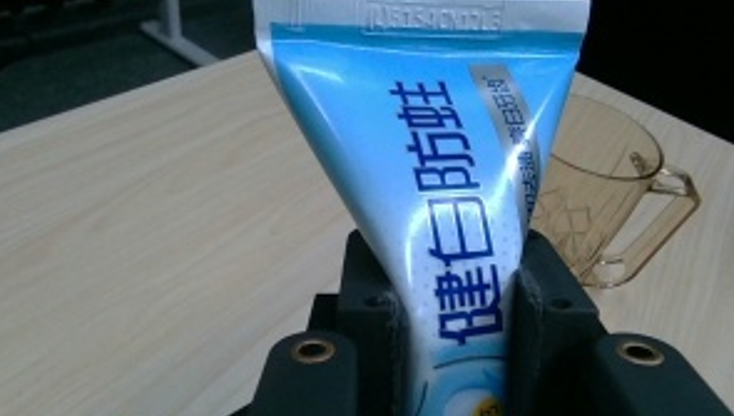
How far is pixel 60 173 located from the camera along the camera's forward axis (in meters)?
0.337

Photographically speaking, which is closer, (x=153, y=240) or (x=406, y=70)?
(x=406, y=70)

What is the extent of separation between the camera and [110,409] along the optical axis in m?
0.232

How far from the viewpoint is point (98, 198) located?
1.066ft

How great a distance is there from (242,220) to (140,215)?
0.188ft

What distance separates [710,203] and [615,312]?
0.179 m

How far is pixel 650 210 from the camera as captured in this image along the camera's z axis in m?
0.402

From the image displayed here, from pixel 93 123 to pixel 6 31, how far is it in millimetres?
1690

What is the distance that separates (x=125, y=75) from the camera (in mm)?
1640

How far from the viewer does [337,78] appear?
8.8cm

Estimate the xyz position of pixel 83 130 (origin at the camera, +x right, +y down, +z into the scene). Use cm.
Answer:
(-18.8, -5.1, 37.0)

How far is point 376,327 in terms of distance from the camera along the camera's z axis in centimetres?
7.4

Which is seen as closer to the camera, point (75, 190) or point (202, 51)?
point (75, 190)

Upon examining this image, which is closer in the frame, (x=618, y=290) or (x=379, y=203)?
(x=379, y=203)

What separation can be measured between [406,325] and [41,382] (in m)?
0.222

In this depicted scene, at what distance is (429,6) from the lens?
89 millimetres

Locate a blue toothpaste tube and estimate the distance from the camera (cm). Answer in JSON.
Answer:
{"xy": [434, 180], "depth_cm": 8.5}

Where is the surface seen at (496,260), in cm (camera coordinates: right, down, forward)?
(2.0, 0.8, 8.3)
